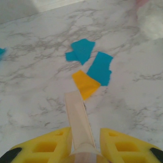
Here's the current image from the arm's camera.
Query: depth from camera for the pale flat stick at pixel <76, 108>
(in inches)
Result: Estimated at 6.2 inches.
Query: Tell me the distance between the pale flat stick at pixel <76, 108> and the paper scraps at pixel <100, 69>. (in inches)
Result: Estimated: 7.7 inches.
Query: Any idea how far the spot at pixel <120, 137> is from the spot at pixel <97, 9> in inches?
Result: It's about 17.9 inches.
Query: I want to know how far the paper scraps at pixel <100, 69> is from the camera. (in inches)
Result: The depth is 13.2 inches.
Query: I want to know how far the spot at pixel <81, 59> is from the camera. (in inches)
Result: Approximately 14.1 inches.
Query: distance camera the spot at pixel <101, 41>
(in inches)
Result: The depth is 14.8 inches.
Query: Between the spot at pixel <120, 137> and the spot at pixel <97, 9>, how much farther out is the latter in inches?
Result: The gap is 14.4 inches.
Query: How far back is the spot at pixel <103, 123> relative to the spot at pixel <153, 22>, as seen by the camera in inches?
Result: Just about 2.1 inches.
